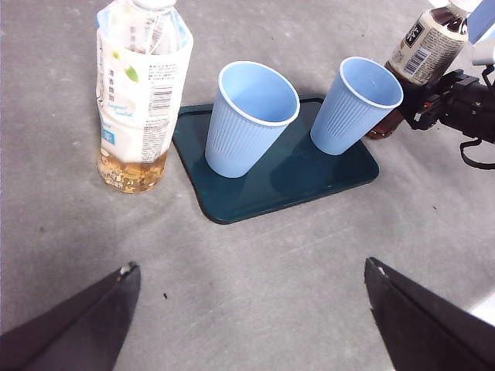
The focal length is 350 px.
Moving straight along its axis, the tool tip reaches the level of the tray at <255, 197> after 10.4in.
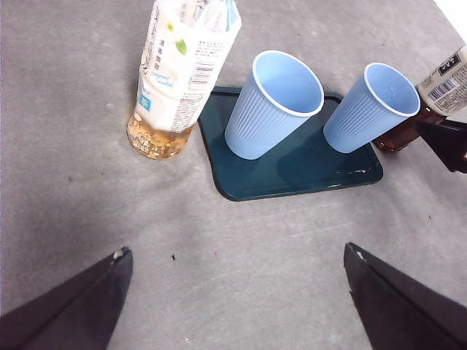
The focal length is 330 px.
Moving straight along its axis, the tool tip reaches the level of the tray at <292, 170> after 11.6in.
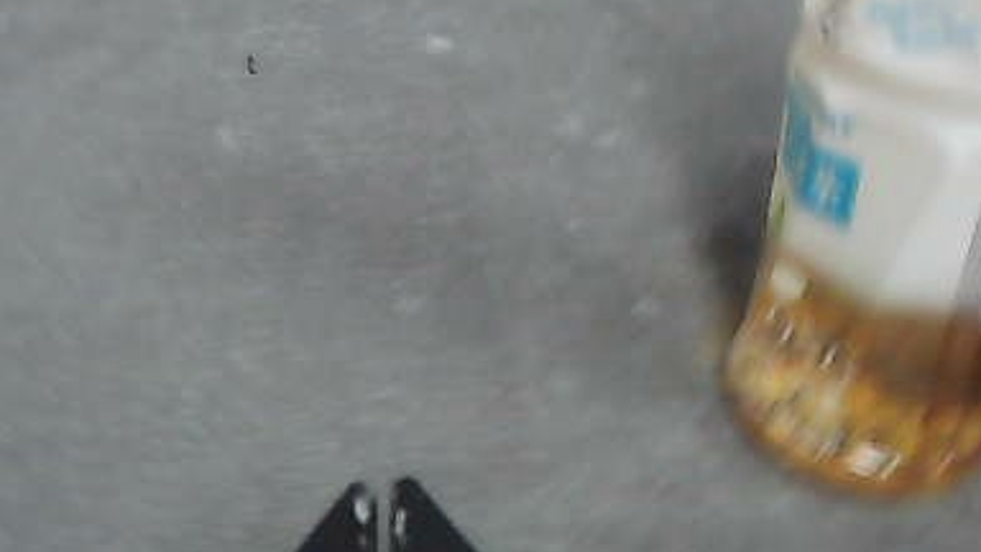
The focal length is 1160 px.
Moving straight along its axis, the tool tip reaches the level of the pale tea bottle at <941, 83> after 4.1in.
